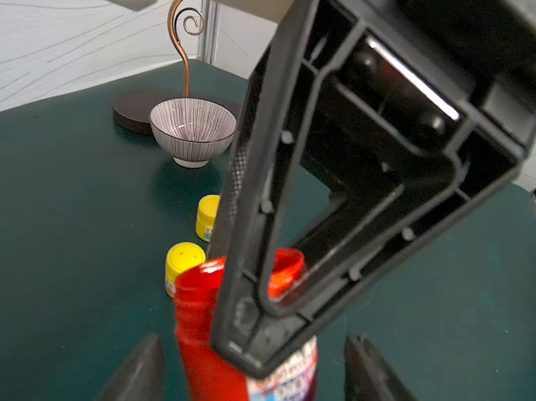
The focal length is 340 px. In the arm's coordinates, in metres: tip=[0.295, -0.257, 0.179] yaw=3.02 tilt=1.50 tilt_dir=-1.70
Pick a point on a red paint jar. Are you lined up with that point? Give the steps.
Red paint jar: at (233, 386)
Where the gripper would land if lowered straight down: (258, 356)
Offset right in the picture ≈ -0.007 m
Offset up in the picture ≈ -0.010 m
Picture right, in the arm's axes = (cos(yaw), sin(yaw)) = (cos(3.02), sin(3.02)) = (-0.993, 0.121)
Picture up, in the arm's axes = (-sin(yaw), cos(yaw)) = (-0.121, -0.993)
Move = offset right × picture right + offset up × picture up = -0.007 × (-0.993, 0.121) + (-0.010) × (-0.121, -0.993) = (0.008, 0.009) m
Target = tip + move = (0.295, -0.257) + (0.008, 0.009) = (0.303, -0.248) m
Distance to move = √(0.008² + 0.009²) = 0.012 m
Lined up (within 0.02 m)? 0.012 < 0.02, so yes
